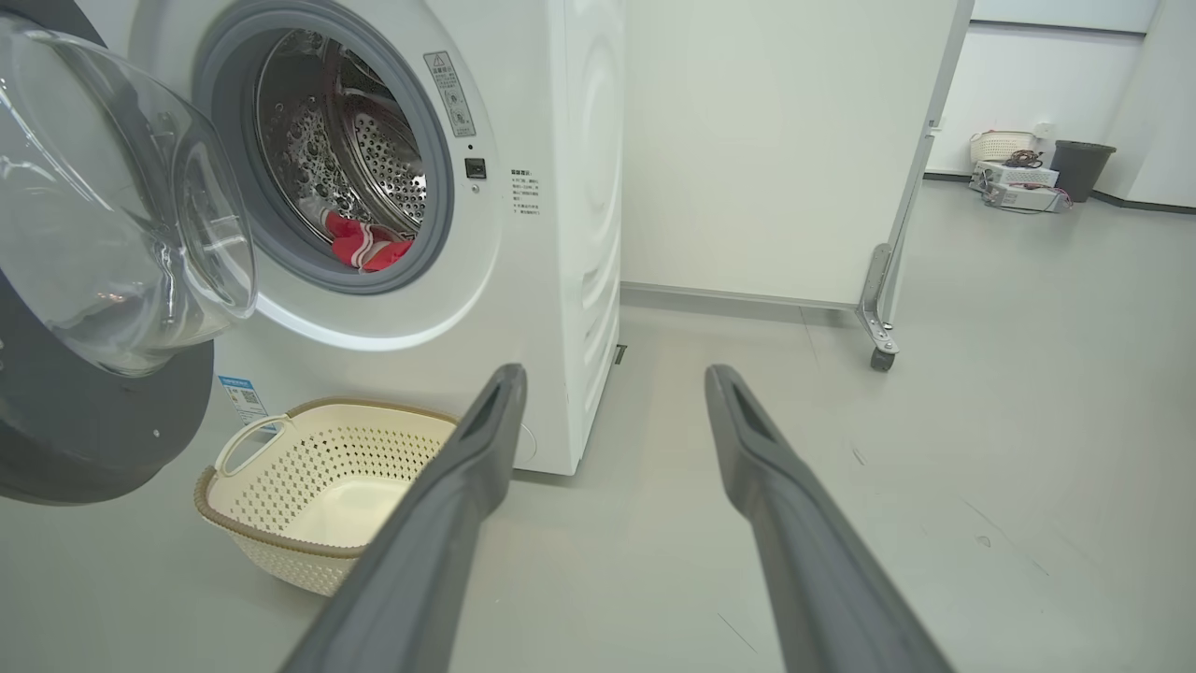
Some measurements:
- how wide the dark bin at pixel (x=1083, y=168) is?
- 23.1 centimetres
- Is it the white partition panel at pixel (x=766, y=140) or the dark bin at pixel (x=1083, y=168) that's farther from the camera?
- the dark bin
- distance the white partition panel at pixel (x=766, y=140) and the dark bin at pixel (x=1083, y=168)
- 246.2 centimetres
